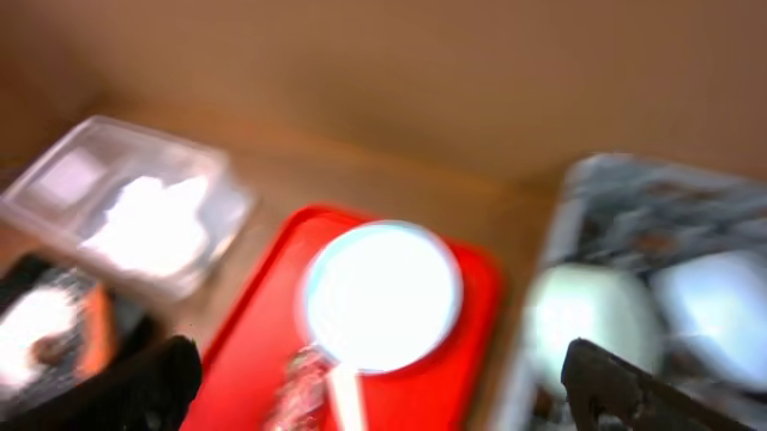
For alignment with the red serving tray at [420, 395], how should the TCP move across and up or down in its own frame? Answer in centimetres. right 4.1 / down 27.3
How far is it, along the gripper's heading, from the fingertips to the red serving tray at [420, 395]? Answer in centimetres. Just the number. 22.2
